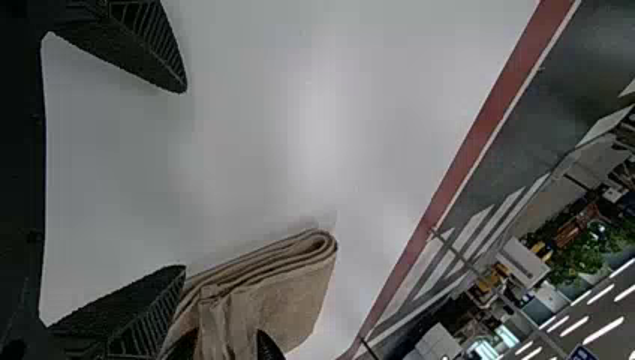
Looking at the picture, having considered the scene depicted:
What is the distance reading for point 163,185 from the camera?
224mm

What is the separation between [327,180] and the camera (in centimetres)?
33.4

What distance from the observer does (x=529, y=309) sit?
897.6 cm

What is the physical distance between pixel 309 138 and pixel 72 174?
167mm

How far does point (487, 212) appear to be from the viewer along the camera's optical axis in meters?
4.64

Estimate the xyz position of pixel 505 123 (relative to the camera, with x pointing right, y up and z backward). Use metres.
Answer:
(1.662, 0.487, -2.851)

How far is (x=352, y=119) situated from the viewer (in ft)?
0.97

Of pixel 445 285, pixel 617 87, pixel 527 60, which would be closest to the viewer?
pixel 527 60

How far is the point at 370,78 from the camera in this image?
0.28 meters

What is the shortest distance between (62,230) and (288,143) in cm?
16.3

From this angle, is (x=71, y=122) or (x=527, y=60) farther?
(x=527, y=60)

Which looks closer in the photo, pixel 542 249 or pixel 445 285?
pixel 445 285

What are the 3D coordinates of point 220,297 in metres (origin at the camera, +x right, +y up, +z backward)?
(-0.091, -0.112, -0.304)

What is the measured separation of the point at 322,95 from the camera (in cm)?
25.5

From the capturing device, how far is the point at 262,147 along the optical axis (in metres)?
0.26

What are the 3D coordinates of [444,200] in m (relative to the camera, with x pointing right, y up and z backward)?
(1.246, -0.211, -3.193)

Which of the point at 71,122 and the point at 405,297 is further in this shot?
the point at 405,297

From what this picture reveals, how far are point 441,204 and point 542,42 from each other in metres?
1.60

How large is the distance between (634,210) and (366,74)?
39.323 ft

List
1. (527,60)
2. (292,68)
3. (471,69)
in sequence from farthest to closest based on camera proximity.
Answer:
1. (527,60)
2. (471,69)
3. (292,68)

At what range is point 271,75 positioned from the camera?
0.22m

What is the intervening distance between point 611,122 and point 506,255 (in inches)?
125.90

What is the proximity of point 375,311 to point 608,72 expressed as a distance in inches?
162.02
